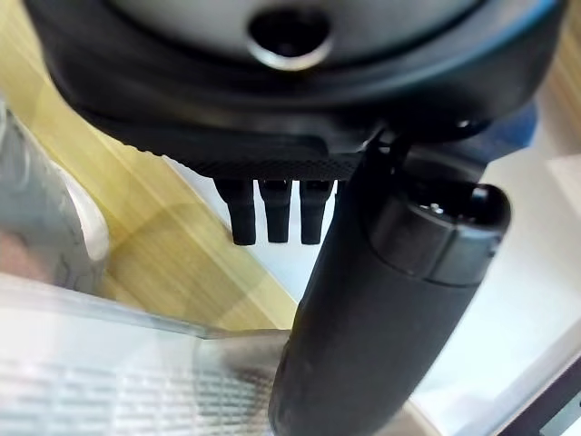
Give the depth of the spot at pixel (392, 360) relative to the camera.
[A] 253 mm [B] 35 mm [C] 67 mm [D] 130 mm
C
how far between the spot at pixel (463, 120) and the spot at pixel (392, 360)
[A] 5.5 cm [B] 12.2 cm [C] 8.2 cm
A
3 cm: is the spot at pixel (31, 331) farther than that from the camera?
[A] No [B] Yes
B
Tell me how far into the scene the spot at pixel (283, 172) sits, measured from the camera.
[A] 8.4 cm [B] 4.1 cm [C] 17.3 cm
A
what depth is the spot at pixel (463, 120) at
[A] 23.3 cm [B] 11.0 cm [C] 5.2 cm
C
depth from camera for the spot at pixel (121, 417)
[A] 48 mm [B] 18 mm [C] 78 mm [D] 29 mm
C
